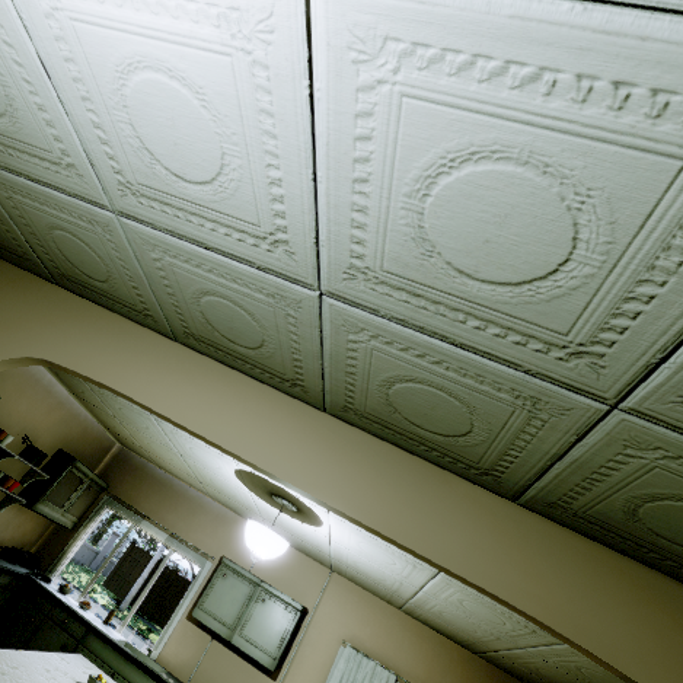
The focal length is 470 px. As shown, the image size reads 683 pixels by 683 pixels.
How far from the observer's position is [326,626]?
6211mm

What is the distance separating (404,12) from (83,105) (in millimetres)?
1176

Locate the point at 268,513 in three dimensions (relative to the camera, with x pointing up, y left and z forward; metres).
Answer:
(-2.03, 0.88, 5.60)

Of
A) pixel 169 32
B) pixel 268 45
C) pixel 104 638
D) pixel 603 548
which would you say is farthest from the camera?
pixel 104 638

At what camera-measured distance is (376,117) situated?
1.06 m

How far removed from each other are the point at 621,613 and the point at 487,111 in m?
2.11

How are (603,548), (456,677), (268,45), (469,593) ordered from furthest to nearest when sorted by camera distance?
(456,677)
(469,593)
(603,548)
(268,45)

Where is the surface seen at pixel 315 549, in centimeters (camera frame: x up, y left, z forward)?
(-259, 34, 595)

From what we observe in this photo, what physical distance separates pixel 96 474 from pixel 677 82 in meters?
8.21

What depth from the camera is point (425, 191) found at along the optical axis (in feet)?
3.79

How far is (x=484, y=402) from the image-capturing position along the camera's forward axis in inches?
69.0

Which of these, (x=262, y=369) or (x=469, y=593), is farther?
(x=469, y=593)

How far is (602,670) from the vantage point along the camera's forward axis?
3.79m

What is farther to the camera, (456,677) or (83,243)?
(456,677)

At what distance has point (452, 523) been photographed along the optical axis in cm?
223

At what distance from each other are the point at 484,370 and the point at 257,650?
5727 mm

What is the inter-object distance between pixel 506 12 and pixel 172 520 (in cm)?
742

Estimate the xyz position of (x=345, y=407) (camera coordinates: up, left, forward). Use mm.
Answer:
(-319, -16, 2335)

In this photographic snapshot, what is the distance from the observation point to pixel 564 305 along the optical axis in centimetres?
124

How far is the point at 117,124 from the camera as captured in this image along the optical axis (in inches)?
58.4

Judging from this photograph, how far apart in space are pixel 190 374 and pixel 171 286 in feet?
2.07

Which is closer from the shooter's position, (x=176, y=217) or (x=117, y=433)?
(x=176, y=217)

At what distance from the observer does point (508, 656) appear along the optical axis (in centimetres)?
512
